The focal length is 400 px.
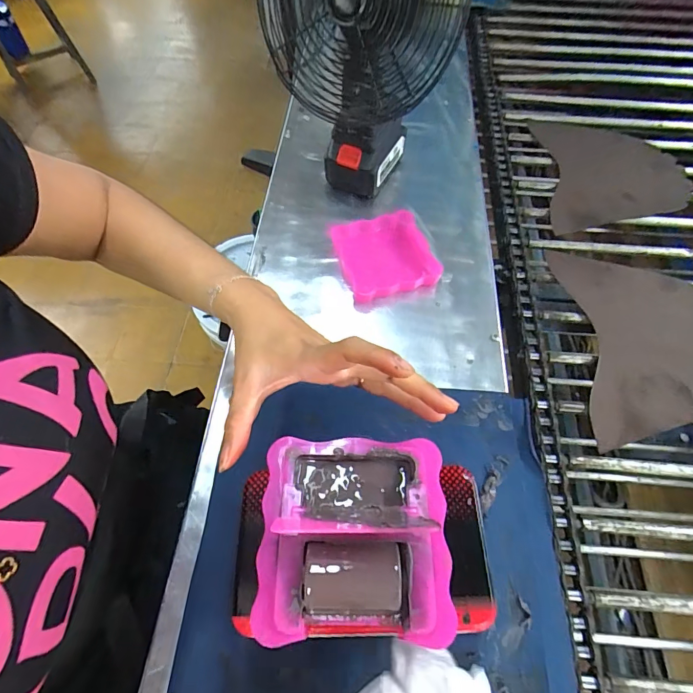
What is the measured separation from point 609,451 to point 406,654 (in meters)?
0.29

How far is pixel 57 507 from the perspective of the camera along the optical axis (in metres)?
0.21

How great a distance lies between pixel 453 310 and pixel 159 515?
367 millimetres

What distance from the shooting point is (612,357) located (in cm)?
43.7

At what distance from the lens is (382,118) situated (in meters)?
0.43

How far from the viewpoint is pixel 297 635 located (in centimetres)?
20.6

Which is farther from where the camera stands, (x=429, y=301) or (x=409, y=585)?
(x=429, y=301)

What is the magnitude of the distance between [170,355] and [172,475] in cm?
94.2

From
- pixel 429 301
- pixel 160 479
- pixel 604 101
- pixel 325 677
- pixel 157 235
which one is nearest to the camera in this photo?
pixel 325 677

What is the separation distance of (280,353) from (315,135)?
0.48m

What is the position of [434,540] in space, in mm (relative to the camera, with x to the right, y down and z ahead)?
(49, 108, 224)

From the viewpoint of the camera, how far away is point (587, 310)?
1.552 feet

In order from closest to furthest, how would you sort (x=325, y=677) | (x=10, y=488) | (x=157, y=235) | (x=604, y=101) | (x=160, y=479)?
(x=10, y=488), (x=325, y=677), (x=157, y=235), (x=160, y=479), (x=604, y=101)

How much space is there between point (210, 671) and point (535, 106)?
0.87 meters

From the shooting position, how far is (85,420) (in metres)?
0.23

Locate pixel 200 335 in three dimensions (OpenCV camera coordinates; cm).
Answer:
(-47.4, -3.5, 128.8)

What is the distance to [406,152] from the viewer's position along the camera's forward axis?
0.57 metres

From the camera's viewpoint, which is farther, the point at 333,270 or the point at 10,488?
the point at 333,270

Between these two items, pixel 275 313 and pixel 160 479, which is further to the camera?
pixel 160 479

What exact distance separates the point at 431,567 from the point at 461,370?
234mm

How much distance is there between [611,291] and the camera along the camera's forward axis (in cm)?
47.1

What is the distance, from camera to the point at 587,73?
2.378 feet

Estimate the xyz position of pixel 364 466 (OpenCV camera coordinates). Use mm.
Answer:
(11, 75, 250)
